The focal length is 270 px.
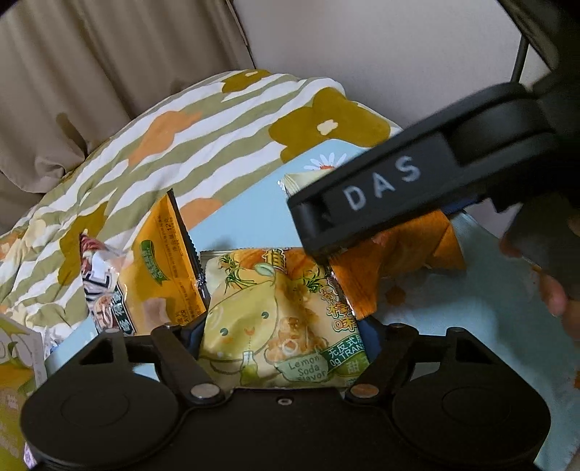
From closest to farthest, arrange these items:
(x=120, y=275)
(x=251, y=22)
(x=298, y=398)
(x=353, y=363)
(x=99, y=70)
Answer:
(x=298, y=398)
(x=353, y=363)
(x=120, y=275)
(x=99, y=70)
(x=251, y=22)

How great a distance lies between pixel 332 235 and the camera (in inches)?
3.16

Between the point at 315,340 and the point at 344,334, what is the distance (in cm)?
1.4

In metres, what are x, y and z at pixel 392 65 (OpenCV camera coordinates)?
(0.305, -0.531, 0.591)

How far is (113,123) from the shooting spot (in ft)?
2.988

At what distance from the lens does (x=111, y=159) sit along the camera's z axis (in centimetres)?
72.6

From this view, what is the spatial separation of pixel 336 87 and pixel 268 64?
1.970 ft

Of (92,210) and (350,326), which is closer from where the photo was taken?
(350,326)

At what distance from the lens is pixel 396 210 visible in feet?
0.215

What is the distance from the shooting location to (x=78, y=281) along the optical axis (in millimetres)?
481

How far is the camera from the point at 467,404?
0.047 metres

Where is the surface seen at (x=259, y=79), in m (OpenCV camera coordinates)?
(-0.087, -0.593, 0.789)

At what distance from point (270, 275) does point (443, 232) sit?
107 mm

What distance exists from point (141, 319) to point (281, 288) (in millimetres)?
84

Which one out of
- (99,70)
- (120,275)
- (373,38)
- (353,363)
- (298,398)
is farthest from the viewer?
(99,70)

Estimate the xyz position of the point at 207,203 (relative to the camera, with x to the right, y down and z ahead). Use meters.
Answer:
(-0.158, -0.100, 0.527)

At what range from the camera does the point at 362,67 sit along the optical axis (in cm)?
68.0

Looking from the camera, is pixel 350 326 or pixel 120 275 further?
pixel 120 275

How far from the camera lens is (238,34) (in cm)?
92.9

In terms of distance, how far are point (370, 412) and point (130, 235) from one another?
1.941ft

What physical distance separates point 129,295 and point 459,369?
158 mm

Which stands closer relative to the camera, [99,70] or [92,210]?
[92,210]

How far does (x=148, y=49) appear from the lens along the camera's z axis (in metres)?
0.795
